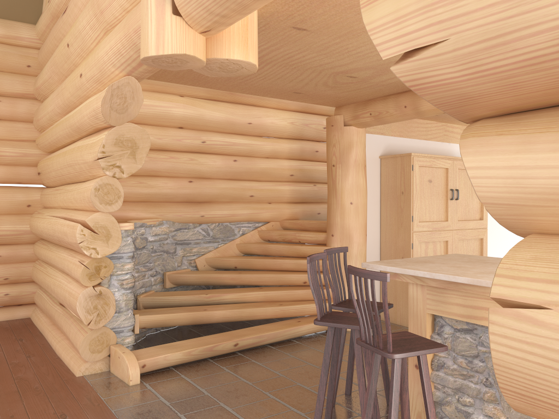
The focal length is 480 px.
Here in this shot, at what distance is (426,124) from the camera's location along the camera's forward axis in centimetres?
768

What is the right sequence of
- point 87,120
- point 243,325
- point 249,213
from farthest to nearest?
point 249,213
point 243,325
point 87,120

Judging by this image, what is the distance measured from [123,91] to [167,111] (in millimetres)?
2385

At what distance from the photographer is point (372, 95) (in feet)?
19.4

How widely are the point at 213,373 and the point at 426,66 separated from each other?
4231 millimetres

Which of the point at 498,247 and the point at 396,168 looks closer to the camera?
the point at 396,168

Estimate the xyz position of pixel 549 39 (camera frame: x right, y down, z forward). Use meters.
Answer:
(0.58, -0.36, 1.04)

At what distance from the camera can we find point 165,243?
6.56m

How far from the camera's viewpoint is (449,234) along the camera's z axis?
7.09 metres

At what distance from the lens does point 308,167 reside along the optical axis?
25.7 ft

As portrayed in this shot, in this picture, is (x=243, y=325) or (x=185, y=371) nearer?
(x=185, y=371)

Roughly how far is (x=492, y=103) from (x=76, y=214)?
4.80 meters

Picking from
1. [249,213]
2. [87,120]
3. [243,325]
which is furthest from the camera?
[249,213]

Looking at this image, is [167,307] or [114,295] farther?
[167,307]

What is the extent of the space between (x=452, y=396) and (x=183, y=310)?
328cm

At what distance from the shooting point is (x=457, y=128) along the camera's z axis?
8148 mm

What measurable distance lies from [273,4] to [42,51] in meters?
4.94

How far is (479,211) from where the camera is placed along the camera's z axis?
7581 millimetres

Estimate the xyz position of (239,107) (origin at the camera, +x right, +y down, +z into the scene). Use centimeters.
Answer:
(-59, -151, 716)

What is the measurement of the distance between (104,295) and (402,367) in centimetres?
309

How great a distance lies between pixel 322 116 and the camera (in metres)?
8.05

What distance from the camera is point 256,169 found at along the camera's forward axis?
287 inches

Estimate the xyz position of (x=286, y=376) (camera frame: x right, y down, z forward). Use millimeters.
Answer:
(73, 1651, 4777)
